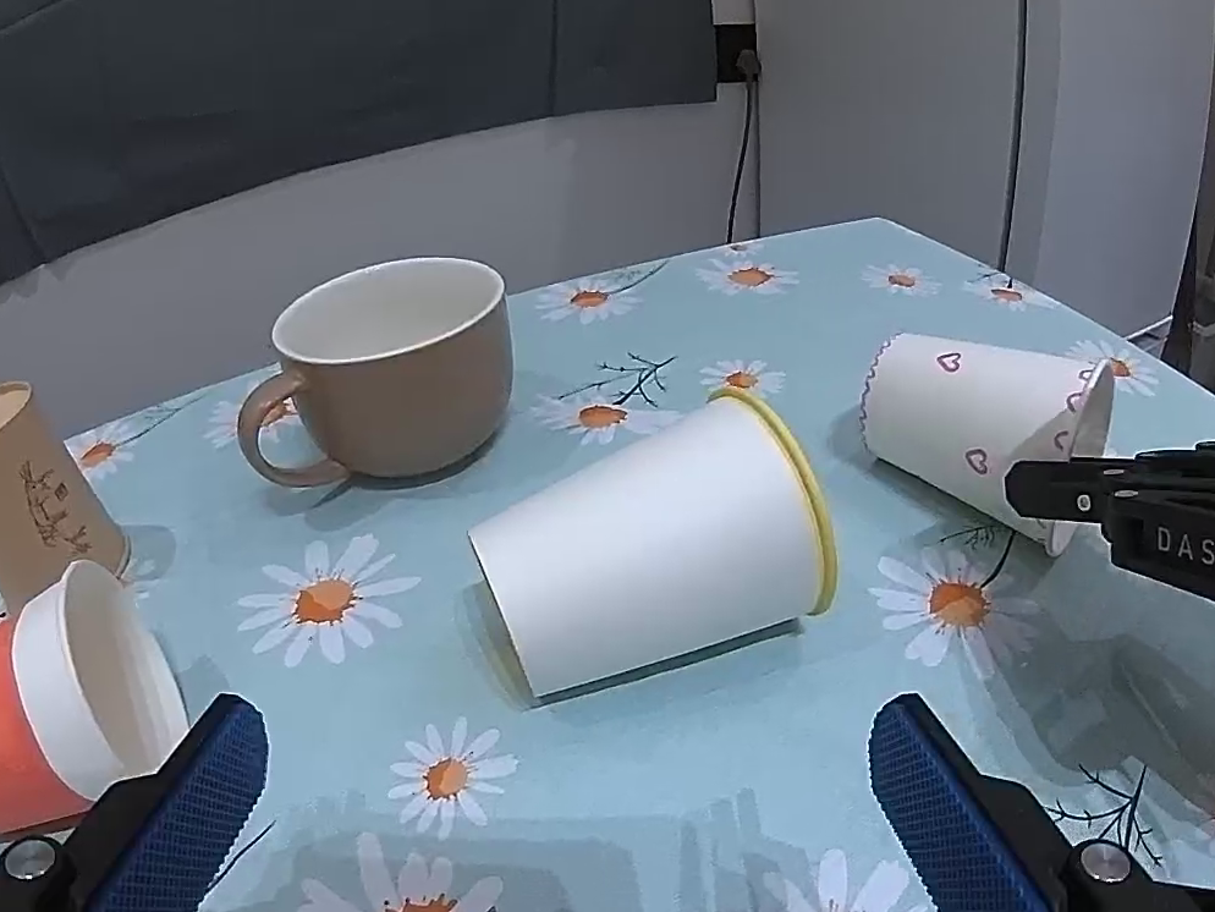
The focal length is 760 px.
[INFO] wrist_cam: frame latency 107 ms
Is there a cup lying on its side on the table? Yes, there is a cup lying on its side on the table.
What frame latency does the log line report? 107 ms
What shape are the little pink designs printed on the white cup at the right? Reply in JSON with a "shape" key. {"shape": "heart"}
How much jaw opening does the tan ceramic mug at column 392, row 368 require? 9.3 cm.
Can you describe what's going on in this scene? A gripper with blue pads reaches over a table covered in a light blue daisy-print cloth. Several paper cups and a brown mug are spread across it, some of the cups tipped over. Behind the table are a pale wall, a dark hanging sheet and a plugged-in cable.
